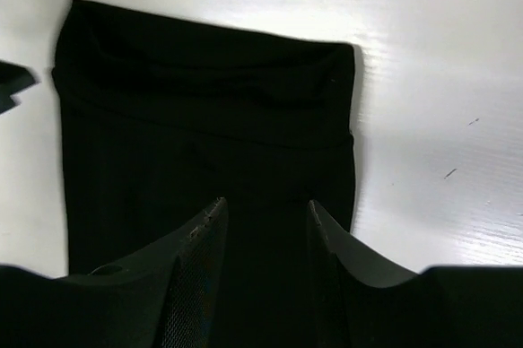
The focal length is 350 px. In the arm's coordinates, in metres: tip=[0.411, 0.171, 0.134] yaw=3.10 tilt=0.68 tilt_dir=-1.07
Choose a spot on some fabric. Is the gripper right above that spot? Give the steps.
Fabric: pixel (185, 114)
Where the gripper would land: (334, 144)
Offset right in the image: about -0.122 m
Offset up in the image: about 0.014 m
Image right, in the arm's axes = (cos(yaw), sin(yaw)) = (cos(3.10), sin(3.10)) = (-0.999, 0.042)
Image up, in the arm's axes = (-sin(yaw), cos(yaw)) = (-0.042, -0.999)
Move = offset right * image right + offset up * image up = -0.122 * (-0.999, 0.042) + 0.014 * (-0.042, -0.999) = (0.121, -0.019) m
Target = tip + move = (0.411, 0.171) + (0.121, -0.019) = (0.532, 0.152) m
Length of the move = sqrt(0.121^2 + (-0.019)^2) = 0.122 m
Lined up (within 0.02 m)? 0.122 >= 0.02, so no
